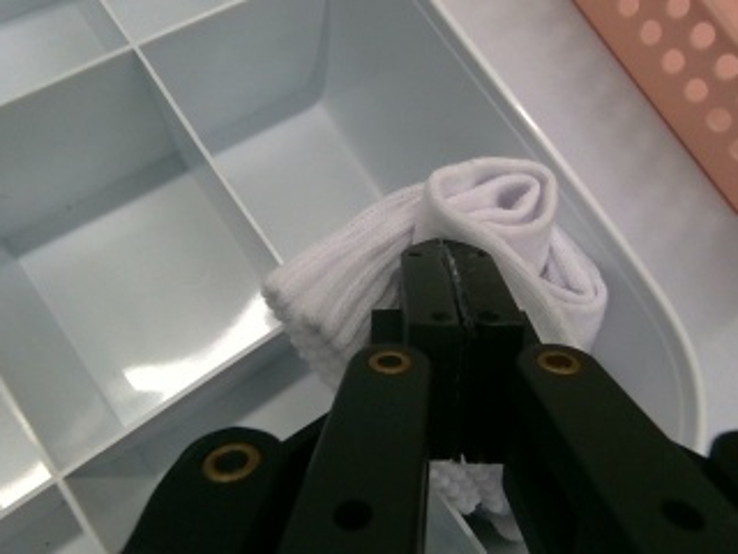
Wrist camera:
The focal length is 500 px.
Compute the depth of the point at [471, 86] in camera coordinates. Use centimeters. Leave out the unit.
12.0

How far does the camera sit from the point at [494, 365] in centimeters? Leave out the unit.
7.4

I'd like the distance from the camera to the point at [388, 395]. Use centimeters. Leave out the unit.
6.2

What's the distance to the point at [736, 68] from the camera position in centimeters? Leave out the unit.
17.6

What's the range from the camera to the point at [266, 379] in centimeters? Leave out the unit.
16.4

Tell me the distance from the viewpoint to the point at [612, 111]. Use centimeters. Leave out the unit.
21.3

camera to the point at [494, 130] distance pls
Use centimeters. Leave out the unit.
12.1

